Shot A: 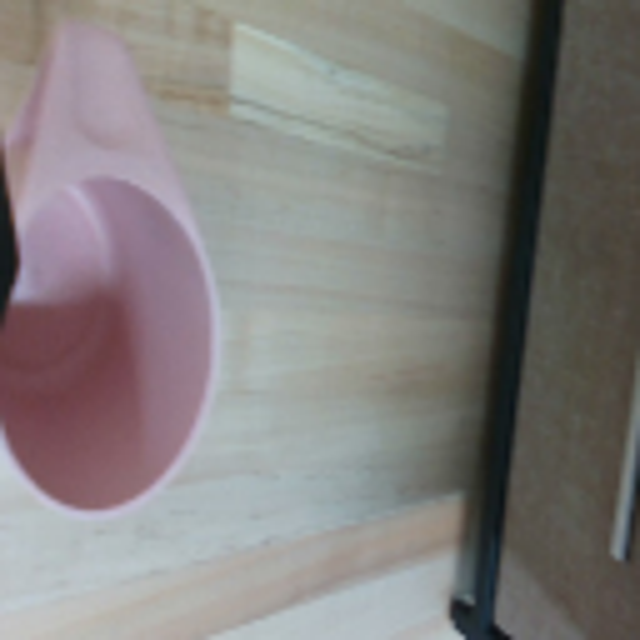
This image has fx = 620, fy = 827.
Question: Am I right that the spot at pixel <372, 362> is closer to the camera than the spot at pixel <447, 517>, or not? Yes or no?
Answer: yes

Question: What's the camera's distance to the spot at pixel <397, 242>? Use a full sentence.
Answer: The picture puts the spot at pixel <397, 242> at a depth of 42.3 cm.

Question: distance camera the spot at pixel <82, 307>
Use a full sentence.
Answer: From the look of it, the spot at pixel <82, 307> is 29.5 cm from the camera.

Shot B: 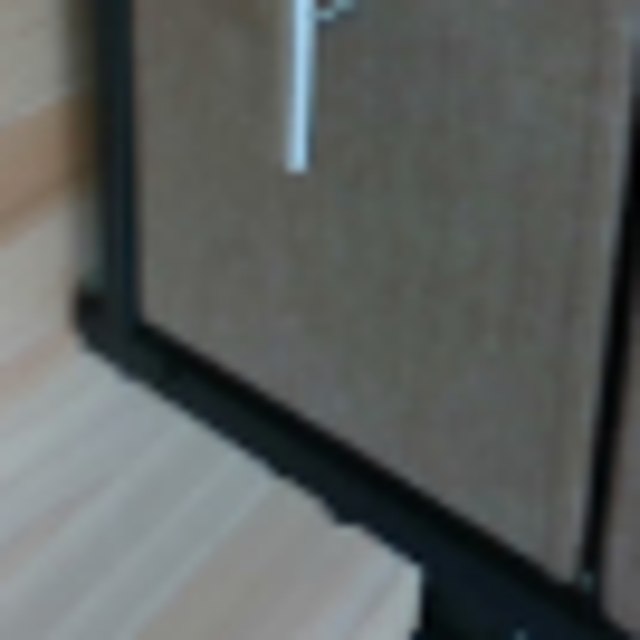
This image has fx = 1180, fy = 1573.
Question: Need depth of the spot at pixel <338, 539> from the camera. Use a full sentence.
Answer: The distance between the lens and the spot at pixel <338, 539> is 75.6 cm.

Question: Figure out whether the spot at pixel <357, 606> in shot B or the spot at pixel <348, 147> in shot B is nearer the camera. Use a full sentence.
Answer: The nearer to the camera, of the spot at pixel <348, 147> in shot B and the spot at pixel <357, 606> in shot B, is the spot at pixel <348, 147> in shot B.

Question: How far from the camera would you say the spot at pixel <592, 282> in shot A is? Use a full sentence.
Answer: The depth of the spot at pixel <592, 282> in shot A is 44.2 cm.

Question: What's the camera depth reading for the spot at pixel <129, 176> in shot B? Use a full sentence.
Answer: Relative to the camera, the spot at pixel <129, 176> in shot B sits at a depth of 48.5 cm.

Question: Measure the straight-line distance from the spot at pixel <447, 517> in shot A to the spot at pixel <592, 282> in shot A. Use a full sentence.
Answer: The distance of the spot at pixel <447, 517> in shot A from the spot at pixel <592, 282> in shot A is about 17.5 cm.

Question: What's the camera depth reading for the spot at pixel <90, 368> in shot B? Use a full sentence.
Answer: The camera is separated from the spot at pixel <90, 368> in shot B by 52.8 cm.

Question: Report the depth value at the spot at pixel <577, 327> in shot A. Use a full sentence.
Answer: The spot at pixel <577, 327> in shot A sits 45.1 cm from the camera.

